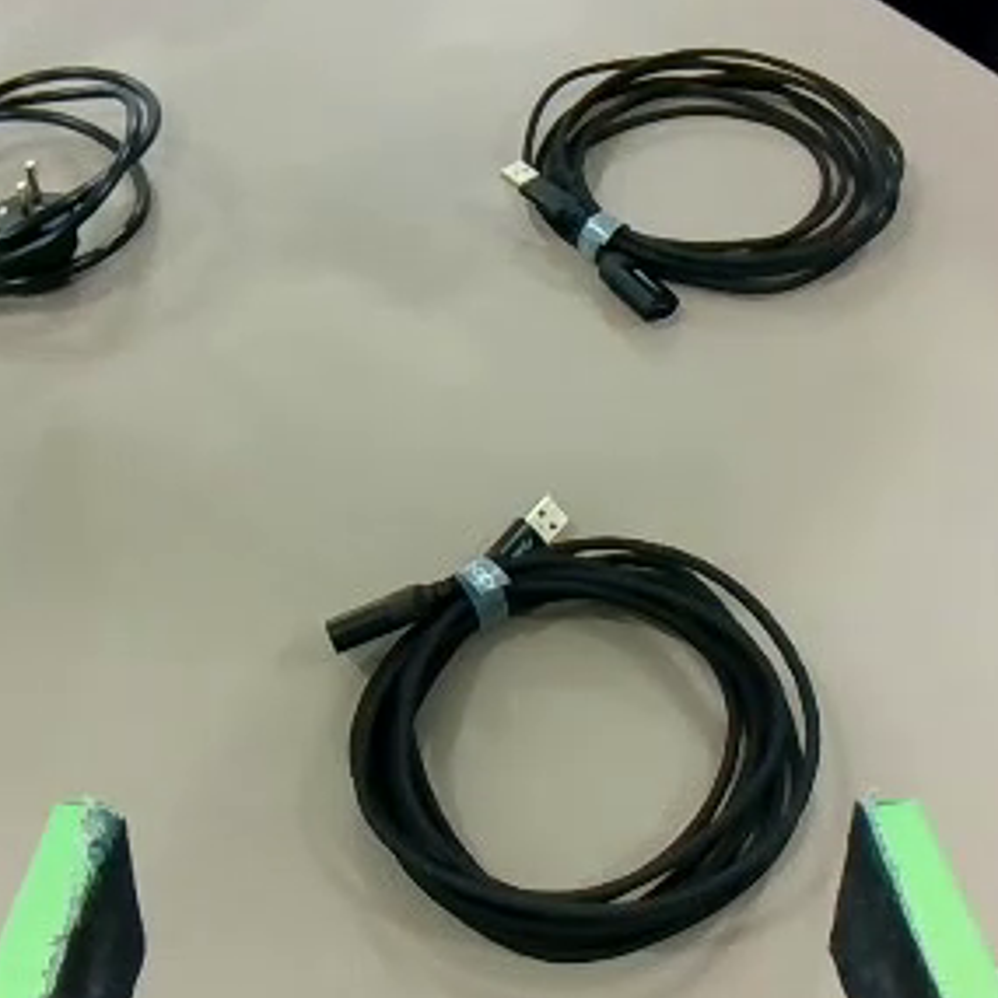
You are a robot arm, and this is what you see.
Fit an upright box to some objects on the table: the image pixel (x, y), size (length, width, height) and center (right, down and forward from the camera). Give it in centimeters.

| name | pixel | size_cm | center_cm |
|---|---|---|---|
| coiled black cable | [765, 775] | [14.0, 13.3, 2.0] | [2.8, 7.0, 36.7] |

